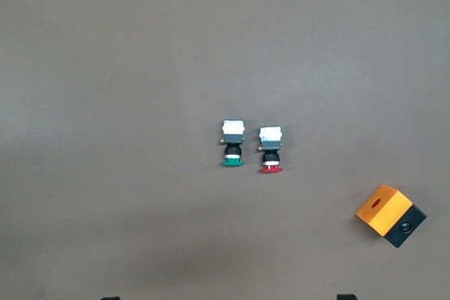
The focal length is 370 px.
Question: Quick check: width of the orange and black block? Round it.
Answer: 0.09 m

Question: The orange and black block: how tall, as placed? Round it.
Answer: 0.08 m

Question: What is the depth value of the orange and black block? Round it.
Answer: 0.58 m

